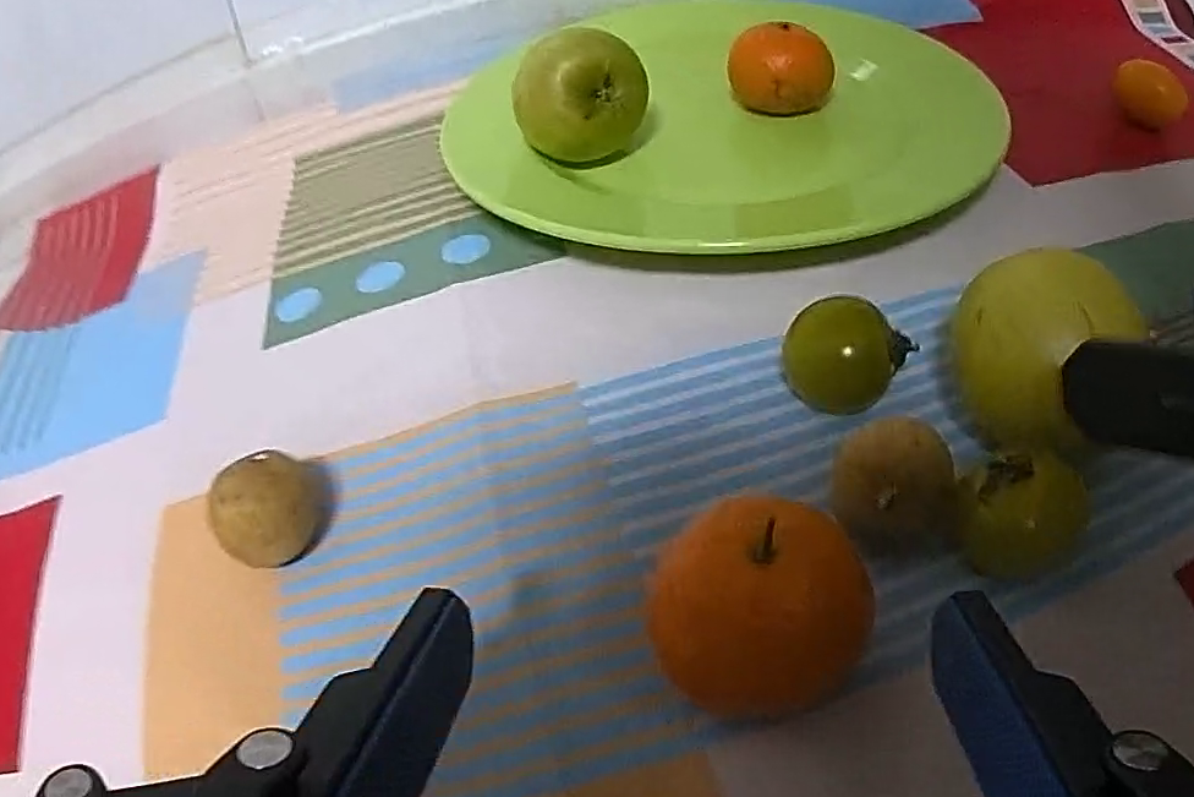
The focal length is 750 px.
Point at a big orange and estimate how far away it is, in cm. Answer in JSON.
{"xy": [757, 604], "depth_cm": 11.8}
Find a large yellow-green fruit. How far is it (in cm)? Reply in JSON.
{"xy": [1039, 344], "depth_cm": 14.5}
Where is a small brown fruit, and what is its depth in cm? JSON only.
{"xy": [266, 509], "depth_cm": 14.8}
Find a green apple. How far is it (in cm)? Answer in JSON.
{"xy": [581, 93], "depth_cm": 23.7}
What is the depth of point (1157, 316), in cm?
20.6
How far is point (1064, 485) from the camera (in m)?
0.138
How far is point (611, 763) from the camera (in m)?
0.130
